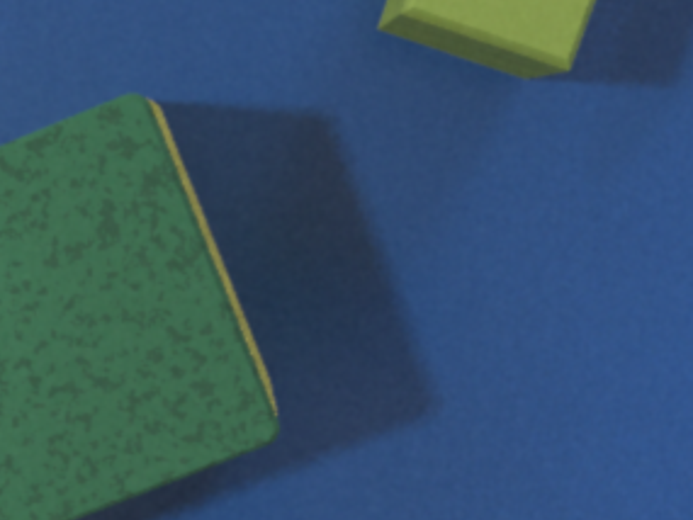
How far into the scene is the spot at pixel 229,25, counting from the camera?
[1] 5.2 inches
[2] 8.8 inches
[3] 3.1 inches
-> 2
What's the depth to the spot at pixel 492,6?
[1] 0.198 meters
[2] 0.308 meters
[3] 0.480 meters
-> 1
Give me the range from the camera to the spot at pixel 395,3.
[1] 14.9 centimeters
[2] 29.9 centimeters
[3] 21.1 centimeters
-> 3
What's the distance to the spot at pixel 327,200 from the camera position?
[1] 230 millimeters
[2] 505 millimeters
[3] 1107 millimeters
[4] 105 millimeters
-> 1
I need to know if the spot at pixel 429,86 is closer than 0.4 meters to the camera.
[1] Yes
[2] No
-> 1
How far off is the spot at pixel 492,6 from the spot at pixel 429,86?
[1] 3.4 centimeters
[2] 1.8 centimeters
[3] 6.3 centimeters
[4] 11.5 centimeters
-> 1
